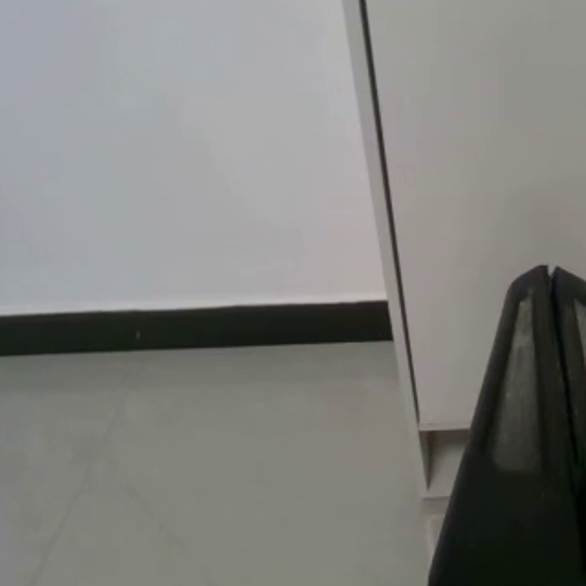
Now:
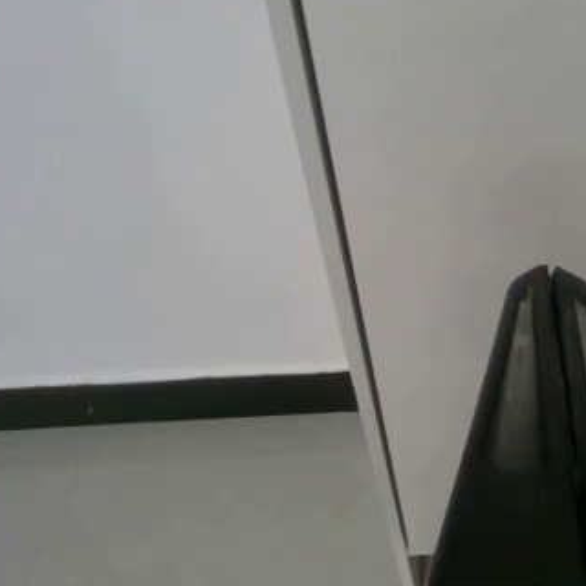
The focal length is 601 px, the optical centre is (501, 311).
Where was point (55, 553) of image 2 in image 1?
[116, 451]
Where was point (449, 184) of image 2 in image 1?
[469, 71]
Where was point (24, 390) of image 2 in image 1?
[84, 315]
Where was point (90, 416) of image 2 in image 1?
[140, 341]
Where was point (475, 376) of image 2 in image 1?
[485, 239]
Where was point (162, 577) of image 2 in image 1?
[209, 469]
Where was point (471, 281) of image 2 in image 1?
[484, 153]
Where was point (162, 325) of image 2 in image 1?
[208, 254]
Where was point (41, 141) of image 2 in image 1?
[118, 84]
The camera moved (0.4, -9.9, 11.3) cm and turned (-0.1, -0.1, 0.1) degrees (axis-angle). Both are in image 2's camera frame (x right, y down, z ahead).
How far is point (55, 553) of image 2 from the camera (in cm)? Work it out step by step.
In image 1: (116, 451)
Lens distortion: small
With the camera's turn undone = (116, 451) rotated by (0.1, 0.1, -0.1) degrees = (118, 450)
Parallax in y = 450 − 553 = -103 px
Pixels from centre = 450 − 311 = 139 px
Depth = (focal length × move down − pixels from centre × move ahead) ÷ parallax = (601 × (-9.9) − 139 × 11.3) ÷ (-103) = (-5949.9 − 1570.7) ÷ (-103) = -7520.6 ÷ (-103) = 73.0 cm
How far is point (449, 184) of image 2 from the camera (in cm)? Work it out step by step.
In image 1: (469, 71)
Lens distortion: small
With the camera's turn undone = (469, 71) rotated by (0.1, 0.1, -0.1) degrees = (470, 70)
Parallax in y = 70 − 184 = -114 px
Pixels from centre = 70 − 311 = -241 px
Depth = (focal length × move down − pixels from centre × move ahead) ÷ parallax = (601 × (-9.9) − (-241) × 11.3) ÷ (-114) = (-5949.9 − (-2723.3)) ÷ (-114) = -3226.6 ÷ (-114) = 28.3 cm
